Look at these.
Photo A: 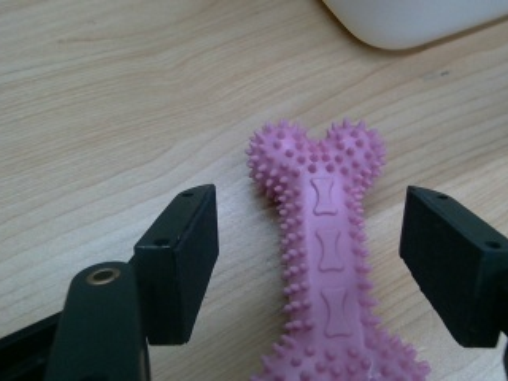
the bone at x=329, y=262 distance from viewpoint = 97 millimetres.
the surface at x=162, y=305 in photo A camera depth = 73 millimetres.
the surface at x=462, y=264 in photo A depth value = 71 millimetres.
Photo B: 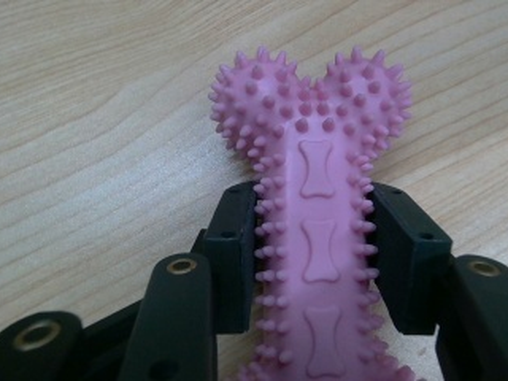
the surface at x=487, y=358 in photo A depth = 125 millimetres.
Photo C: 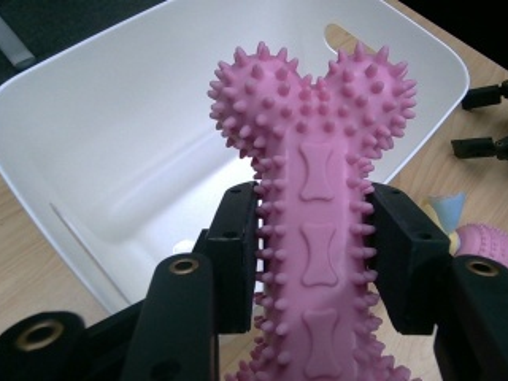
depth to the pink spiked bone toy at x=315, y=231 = 83 millimetres.
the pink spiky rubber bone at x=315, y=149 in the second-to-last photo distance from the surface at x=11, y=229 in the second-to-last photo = 104 millimetres.
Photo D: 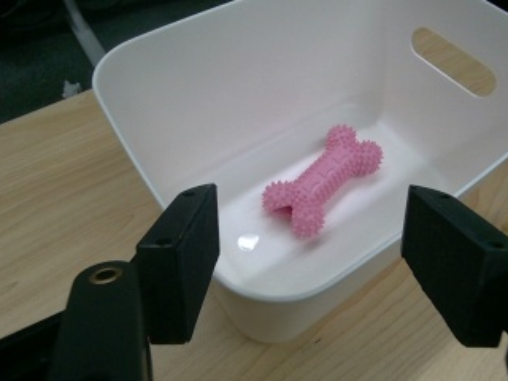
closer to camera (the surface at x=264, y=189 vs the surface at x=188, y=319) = The surface at x=188, y=319.
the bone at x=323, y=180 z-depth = 291 millimetres.
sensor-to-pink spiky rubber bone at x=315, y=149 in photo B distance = 82 millimetres.
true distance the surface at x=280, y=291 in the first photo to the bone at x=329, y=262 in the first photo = 49 millimetres.
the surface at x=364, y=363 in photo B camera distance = 70 millimetres.
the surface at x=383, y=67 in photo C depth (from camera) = 92 millimetres.
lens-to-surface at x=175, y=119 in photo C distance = 314 millimetres.
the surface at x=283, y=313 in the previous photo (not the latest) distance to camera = 77 millimetres.
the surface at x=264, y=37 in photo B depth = 130 millimetres.
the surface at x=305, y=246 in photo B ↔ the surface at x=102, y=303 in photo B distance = 73 millimetres.
